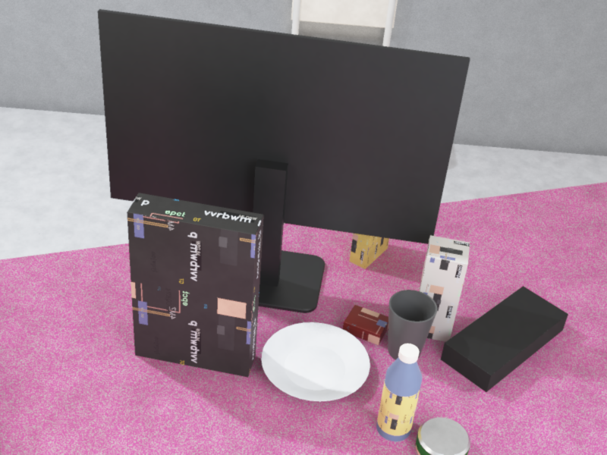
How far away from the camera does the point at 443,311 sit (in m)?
1.612

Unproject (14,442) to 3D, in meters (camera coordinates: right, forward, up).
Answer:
(-0.454, 1.402, -0.338)

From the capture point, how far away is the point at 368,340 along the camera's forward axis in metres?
1.639

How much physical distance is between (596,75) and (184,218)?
2.907 meters

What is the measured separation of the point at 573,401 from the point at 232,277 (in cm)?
64.3

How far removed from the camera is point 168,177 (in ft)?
5.389

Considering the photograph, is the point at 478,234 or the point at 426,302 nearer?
the point at 426,302

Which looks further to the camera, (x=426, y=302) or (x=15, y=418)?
(x=426, y=302)

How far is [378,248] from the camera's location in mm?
1823

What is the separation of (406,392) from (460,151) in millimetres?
2737

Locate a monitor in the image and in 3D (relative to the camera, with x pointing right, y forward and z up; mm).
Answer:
[280, 133], at (-40, 1552, 165)

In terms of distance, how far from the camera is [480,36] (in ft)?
12.236

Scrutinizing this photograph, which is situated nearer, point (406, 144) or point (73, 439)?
point (73, 439)

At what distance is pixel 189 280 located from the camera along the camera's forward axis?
144.0 centimetres

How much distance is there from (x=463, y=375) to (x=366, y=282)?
29.1 centimetres

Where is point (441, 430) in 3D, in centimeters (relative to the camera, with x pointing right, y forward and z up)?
(22.3, 144.0, -32.8)

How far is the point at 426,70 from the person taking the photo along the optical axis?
1.443 meters

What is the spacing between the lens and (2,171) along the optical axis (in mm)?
3619
